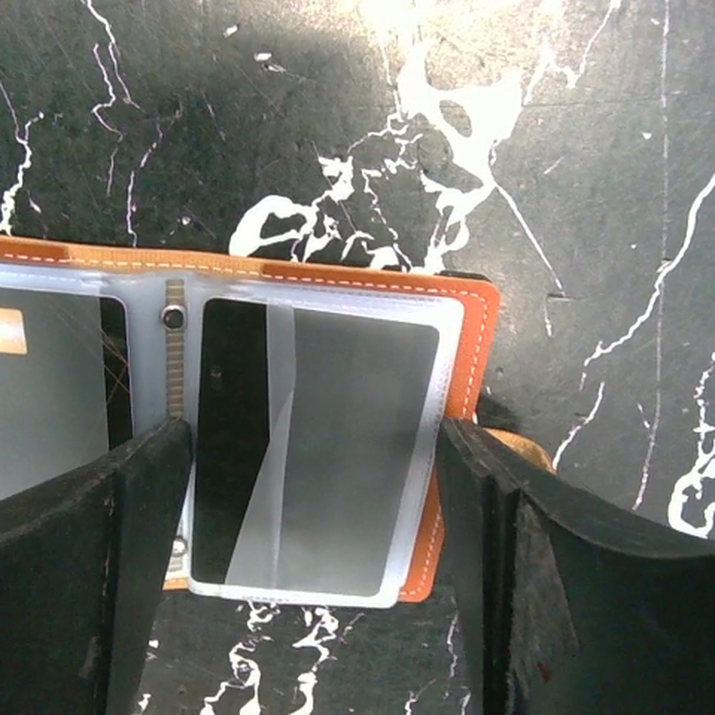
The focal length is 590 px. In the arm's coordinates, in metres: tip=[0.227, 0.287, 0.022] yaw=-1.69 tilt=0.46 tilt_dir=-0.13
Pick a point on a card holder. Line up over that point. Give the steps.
Card holder: pixel (335, 525)
Going straight down, the gripper lands at: (313, 429)
Offset right in the image ≈ 0.006 m
Offset up in the image ≈ -0.028 m
Image right, in the arm's axes = (cos(yaw), sin(yaw)) = (cos(-1.69), sin(-1.69)) = (-0.119, -0.993)
Image up, in the arm's axes = (-sin(yaw), cos(yaw)) = (0.993, -0.119)
Move = offset right × image right + offset up × image up = 0.006 × (-0.119, -0.993) + (-0.028) × (0.993, -0.119) = (-0.029, -0.003) m
New position = tip + move = (0.227, 0.287) + (-0.029, -0.003) = (0.198, 0.284) m
Length of the move = √((-0.029)² + (-0.003)²) = 0.029 m
Lined up before the move (within 0.02 m)? 0.029 ≥ 0.02, so no
